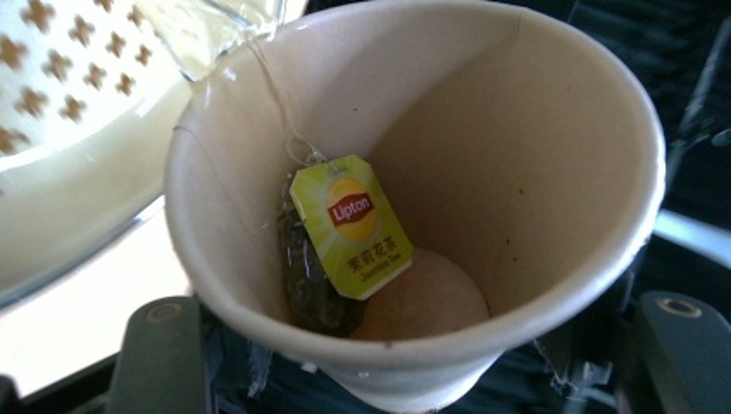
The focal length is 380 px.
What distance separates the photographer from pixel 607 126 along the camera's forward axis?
0.069 meters

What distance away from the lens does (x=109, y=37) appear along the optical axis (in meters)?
0.104

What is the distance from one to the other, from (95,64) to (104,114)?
0.015 m

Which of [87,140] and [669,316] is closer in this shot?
[669,316]

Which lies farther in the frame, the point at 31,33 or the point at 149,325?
the point at 31,33

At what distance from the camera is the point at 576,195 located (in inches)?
3.09

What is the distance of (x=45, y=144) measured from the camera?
97mm

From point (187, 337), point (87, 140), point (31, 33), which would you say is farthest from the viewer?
point (87, 140)

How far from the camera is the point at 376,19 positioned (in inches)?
3.52

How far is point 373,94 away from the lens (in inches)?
4.16

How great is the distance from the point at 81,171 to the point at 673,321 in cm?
13.9

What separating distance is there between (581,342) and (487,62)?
0.065 meters

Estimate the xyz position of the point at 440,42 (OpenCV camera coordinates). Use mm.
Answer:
(19, -40, 92)

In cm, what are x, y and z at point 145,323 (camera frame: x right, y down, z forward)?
(-3.7, 2.0, 6.2)

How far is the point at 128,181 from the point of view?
0.111 metres

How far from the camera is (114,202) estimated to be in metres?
0.105
